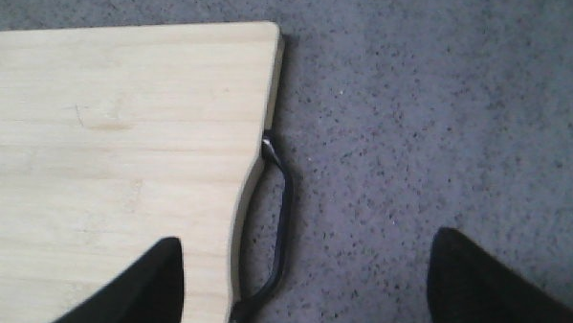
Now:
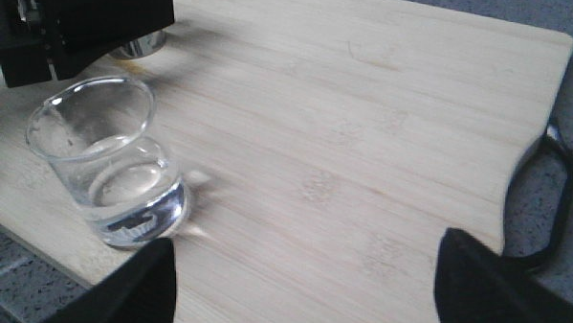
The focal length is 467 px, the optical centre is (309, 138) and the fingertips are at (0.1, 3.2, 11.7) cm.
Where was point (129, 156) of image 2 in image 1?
out of view
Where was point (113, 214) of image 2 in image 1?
out of view
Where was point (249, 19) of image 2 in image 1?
out of view
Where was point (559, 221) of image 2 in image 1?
[283, 239]
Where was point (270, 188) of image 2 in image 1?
out of view
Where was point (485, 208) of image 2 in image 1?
[215, 265]
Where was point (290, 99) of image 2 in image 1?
[30, 206]
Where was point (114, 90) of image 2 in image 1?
out of view
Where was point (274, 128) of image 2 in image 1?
[21, 251]
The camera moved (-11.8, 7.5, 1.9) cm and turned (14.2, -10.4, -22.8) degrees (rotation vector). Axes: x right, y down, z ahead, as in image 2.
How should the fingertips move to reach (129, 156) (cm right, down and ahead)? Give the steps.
In image 1: out of view, so can't triangulate
Depth by eye ≈ 19.0 cm
Right of the camera = (x - centre x) * depth / focal length = (129 - 309) * 19.0 / 467 = -7.3 cm
Down from the camera = (y - centre y) * depth / focal length = (156 - 138) * 19.0 / 467 = 0.7 cm
From the fingertips = (right, down, depth) - fingertips = (-7.3, 0.7, 19.0) - (0.1, 3.2, 11.7) = (-7.4, -2.5, 7.3) cm
Between the fingers? no
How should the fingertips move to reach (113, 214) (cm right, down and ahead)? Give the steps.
In image 1: out of view, so can't triangulate
Depth by eye ≈ 19.7 cm
Right of the camera = (x - centre x) * depth / focal length = (113 - 309) * 19.7 / 467 = -8.3 cm
Down from the camera = (y - centre y) * depth / focal length = (214 - 138) * 19.7 / 467 = 3.2 cm
From the fingertips = (right, down, depth) - fingertips = (-8.3, 3.2, 19.7) - (0.1, 3.2, 11.7) = (-8.4, 0.0, 8.0) cm
Between the fingers? no
